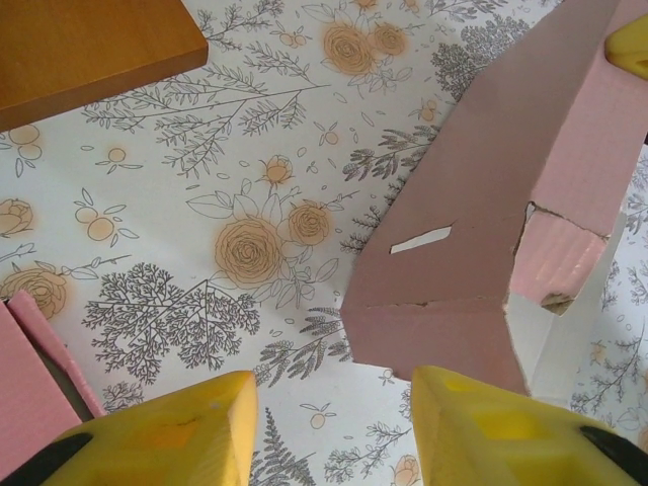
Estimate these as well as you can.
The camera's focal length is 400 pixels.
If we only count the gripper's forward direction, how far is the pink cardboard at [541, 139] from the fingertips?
Estimated 8.7 centimetres.
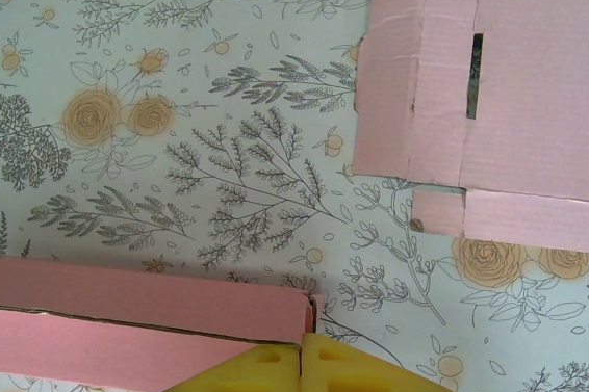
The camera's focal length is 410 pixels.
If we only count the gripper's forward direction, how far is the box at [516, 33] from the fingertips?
Estimated 17.8 centimetres.
